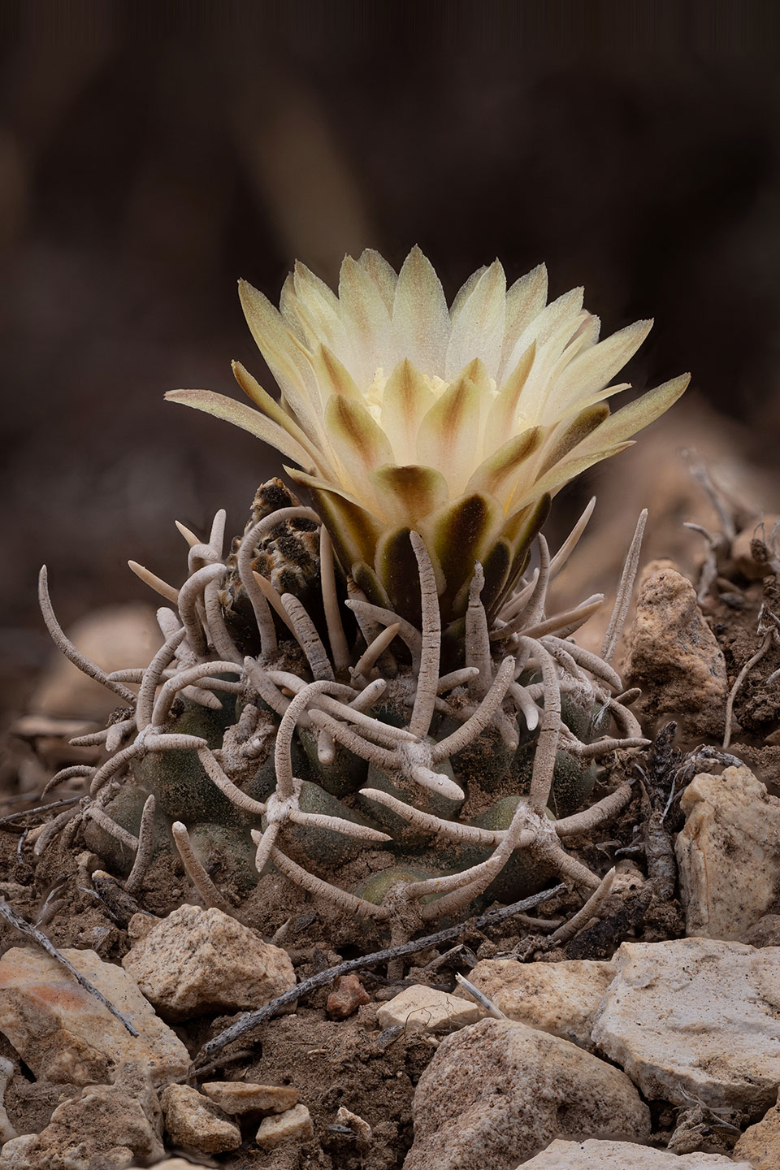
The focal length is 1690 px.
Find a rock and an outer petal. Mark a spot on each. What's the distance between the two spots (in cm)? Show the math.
Rock: at (205, 964), depth ≈ 11.2 cm
Outer petal: at (283, 358), depth ≈ 12.6 cm
Difference across the image ≈ 4.2 cm
Depth difference = 12.6 − 11.2 = 1.4 cm
Total distance = √(difference across the image² + depth difference²) = √(4.2² + 1.4²) = 4.4 cm
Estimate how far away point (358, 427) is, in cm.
11.7
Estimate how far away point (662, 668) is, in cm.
15.6
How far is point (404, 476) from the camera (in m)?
0.116
